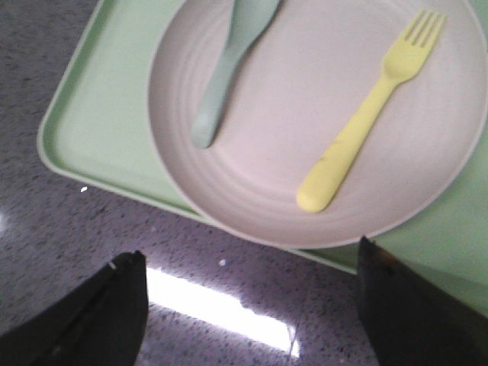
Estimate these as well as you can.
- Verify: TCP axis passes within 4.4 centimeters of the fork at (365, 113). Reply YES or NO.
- NO.
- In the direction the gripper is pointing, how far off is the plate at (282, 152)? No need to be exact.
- Around 17 centimeters to go.
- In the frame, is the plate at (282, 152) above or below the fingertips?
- In the frame, the plate at (282, 152) is above the fingertips.
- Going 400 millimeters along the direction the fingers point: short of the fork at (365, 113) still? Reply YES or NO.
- NO.
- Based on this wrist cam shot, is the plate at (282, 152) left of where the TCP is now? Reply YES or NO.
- NO.
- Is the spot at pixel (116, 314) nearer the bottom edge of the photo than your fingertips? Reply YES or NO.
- YES.
